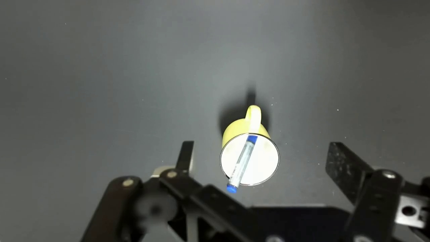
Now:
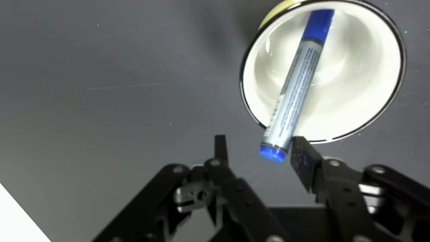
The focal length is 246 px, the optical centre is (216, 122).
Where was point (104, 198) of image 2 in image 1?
[85, 207]
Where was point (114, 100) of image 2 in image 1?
[132, 140]
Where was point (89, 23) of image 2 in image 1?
[139, 97]
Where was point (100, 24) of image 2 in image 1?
[145, 99]
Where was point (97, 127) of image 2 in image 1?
[110, 154]
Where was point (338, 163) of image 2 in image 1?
on the gripper
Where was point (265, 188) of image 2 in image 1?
hidden
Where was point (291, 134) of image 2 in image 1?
[239, 181]
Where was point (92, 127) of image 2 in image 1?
[106, 153]
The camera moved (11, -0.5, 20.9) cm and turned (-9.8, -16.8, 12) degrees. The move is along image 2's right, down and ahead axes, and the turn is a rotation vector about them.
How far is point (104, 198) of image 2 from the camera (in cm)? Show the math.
Match in image 1: (85, 207)
Lens distortion: small
Without the rotation = (85, 207) rotated by (9.8, 16.8, -12) degrees = (184, 171)
Parallax in x = 184 - 104 = 80 px
Pixels from centre = 184 - 216 = -32 px
Depth = (focal length · move right - pixels from centre · move ahead) / parallax = (246 · 11 - (-32) · 20.9) / 80 = (2706 - (-668.8)) / 80 = 3374.8 / 80 = 42.2 cm
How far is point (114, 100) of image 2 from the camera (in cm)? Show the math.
Match in image 1: (132, 140)
Lens distortion: small
Without the rotation = (132, 140) rotated by (9.8, 16.8, -12) degrees = (208, 107)
Parallax in x = 208 - 114 = 94 px
Pixels from centre = 208 - 216 = -8 px
Depth = (focal length · move right - pixels from centre · move ahead) / parallax = (246 · 11 - (-8) · 20.9) / 94 = (2706 - (-167.2)) / 94 = 2873.2 / 94 = 30.6 cm
